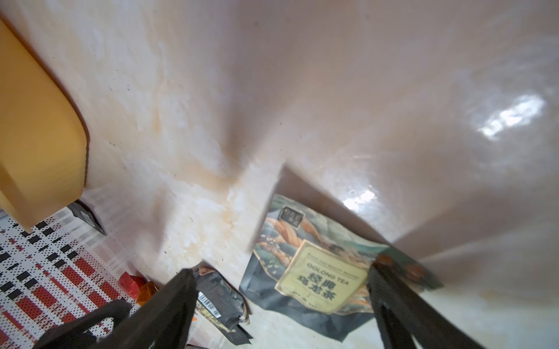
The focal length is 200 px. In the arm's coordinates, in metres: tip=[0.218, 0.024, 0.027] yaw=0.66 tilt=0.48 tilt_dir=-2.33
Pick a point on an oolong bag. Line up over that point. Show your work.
Oolong bag: at (311, 272)
Where the gripper would land: (296, 253)
Error right in the image ≈ 0.010 m
Error up in the image ≈ -0.010 m
Image right, in the arm's axes = (cos(yaw), sin(yaw)) = (cos(0.66), sin(0.66)) = (0.790, 0.613)
Image up, in the arm's axes = (-sin(yaw), cos(yaw)) = (-0.613, 0.790)
Move = error right * image right + error up * image up = 0.010 * (0.790, 0.613) + (-0.010) * (-0.613, 0.790) = (0.014, -0.002) m
New position = tip + move = (0.218, 0.024) + (0.014, -0.002) = (0.232, 0.022) m
Distance to move = sqrt(0.014^2 + (-0.002)^2) = 0.014 m
Already lined up (within 0.02 m)? 0.014 < 0.02, so yes
